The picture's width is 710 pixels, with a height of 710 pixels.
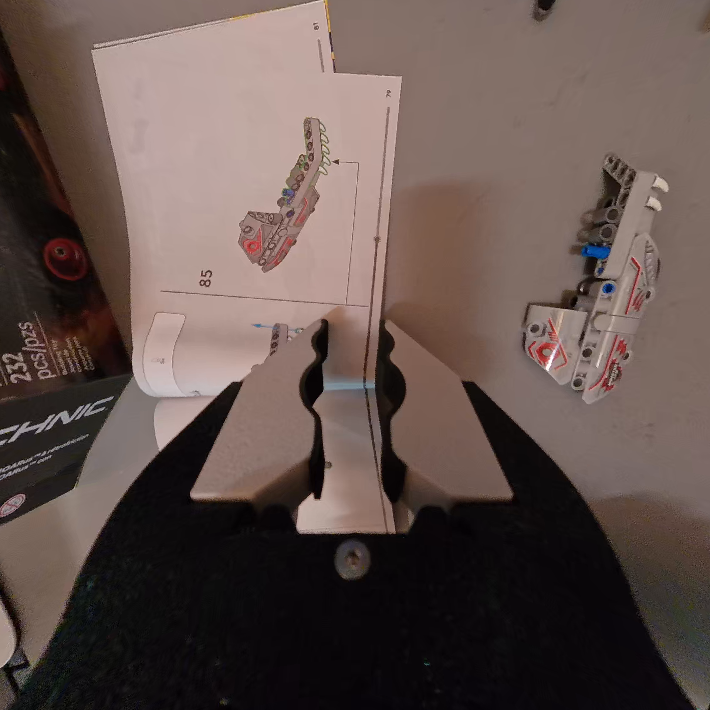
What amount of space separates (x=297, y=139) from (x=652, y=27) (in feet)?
0.597

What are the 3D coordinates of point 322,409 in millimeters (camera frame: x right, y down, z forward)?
(-18, 30, 164)

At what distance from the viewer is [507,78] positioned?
5.96 inches

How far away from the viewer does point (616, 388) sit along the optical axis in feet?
0.545

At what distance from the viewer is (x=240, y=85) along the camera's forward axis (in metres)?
0.158

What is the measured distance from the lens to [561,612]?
0.146ft

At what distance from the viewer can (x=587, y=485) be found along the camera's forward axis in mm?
173

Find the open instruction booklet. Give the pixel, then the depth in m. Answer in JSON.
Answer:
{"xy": [230, 192], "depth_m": 0.164}

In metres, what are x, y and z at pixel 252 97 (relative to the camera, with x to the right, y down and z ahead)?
(-0.055, -0.137, 0.159)

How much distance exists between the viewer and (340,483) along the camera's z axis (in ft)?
0.568

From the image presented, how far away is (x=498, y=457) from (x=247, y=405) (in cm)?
6.8

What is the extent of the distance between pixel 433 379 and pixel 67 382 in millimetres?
166

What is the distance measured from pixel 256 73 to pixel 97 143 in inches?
3.78

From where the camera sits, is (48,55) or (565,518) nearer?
(565,518)

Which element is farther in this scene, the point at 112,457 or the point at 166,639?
the point at 112,457

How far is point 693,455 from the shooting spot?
168 mm

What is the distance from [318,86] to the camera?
15.6 cm

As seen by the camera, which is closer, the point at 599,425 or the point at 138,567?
the point at 138,567
